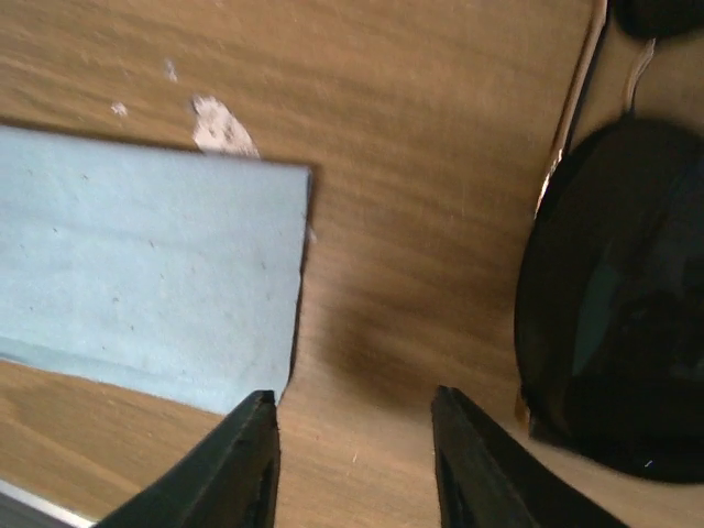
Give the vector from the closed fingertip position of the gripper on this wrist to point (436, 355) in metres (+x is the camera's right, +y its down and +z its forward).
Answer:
(0.021, -0.010, 0.016)

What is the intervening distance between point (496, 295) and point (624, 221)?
0.105 feet

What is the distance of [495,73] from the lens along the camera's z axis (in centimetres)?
9.6

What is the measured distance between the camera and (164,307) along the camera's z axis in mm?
122

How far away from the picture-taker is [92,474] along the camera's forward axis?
0.141m

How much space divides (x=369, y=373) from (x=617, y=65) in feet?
0.302

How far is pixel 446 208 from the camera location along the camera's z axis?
0.104 metres

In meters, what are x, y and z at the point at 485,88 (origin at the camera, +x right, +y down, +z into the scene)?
(0.030, -0.040, 0.097)

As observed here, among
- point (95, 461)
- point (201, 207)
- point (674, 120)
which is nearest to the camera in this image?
point (674, 120)

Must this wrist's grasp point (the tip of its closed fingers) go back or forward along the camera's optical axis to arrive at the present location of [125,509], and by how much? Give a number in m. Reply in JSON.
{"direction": "back", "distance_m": 0.043}

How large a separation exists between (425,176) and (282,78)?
0.139 ft

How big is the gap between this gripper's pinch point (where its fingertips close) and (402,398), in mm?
23

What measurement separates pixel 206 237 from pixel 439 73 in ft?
0.235

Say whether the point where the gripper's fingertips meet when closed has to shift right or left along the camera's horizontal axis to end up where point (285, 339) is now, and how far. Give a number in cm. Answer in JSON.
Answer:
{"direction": "left", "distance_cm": 1.9}

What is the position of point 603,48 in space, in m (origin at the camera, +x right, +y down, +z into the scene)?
(0.053, -0.046, 0.091)

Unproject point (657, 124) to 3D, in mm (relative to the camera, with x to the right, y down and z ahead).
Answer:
(65, -30, 91)

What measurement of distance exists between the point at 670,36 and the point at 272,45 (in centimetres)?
8.7

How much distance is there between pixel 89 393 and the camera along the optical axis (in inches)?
5.28

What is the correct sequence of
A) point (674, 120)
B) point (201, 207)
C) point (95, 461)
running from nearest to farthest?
point (674, 120) → point (201, 207) → point (95, 461)

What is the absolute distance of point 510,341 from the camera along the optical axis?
10.7 centimetres

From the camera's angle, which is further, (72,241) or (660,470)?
(72,241)

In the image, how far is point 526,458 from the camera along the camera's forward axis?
6.3cm

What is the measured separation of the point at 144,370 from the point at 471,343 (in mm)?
95

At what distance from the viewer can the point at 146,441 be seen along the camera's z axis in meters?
0.134

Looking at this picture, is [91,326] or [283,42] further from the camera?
[91,326]

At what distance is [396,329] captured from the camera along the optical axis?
112mm
